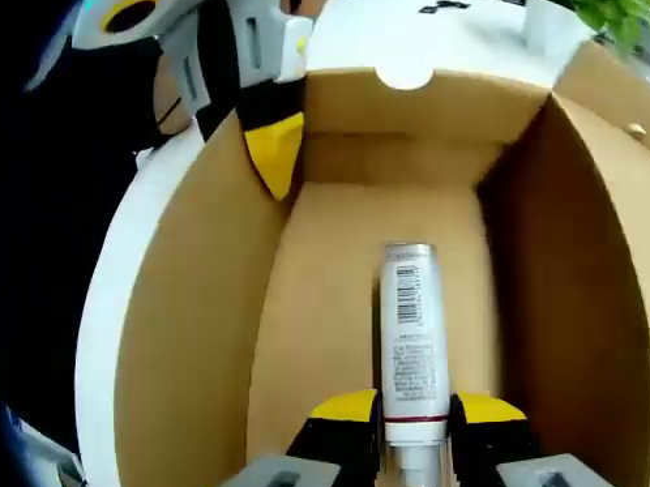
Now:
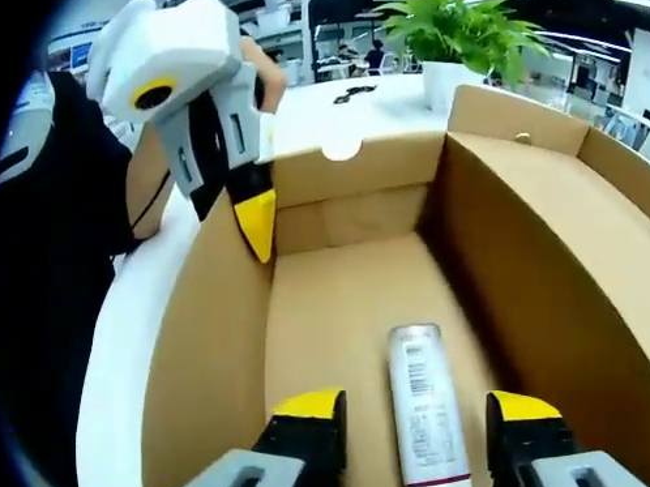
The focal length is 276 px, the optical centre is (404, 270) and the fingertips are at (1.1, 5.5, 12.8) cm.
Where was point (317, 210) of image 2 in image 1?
[360, 143]
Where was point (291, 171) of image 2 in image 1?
[330, 93]
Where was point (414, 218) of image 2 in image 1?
[476, 178]
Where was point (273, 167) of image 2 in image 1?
[304, 86]
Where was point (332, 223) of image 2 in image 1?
[376, 161]
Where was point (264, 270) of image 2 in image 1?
[280, 202]
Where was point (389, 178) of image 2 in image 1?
[459, 126]
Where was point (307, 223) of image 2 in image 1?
[345, 155]
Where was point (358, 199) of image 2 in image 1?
[413, 141]
